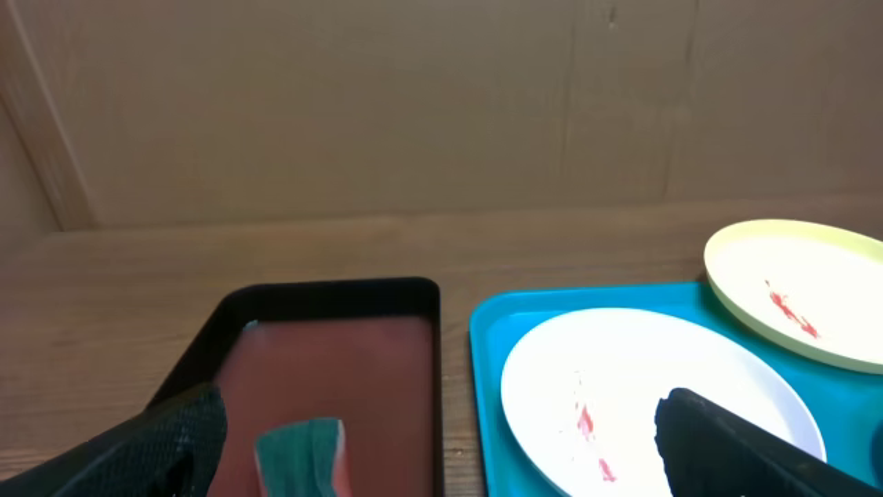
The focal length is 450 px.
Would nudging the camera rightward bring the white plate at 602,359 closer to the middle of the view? yes
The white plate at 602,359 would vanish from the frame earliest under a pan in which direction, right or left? left
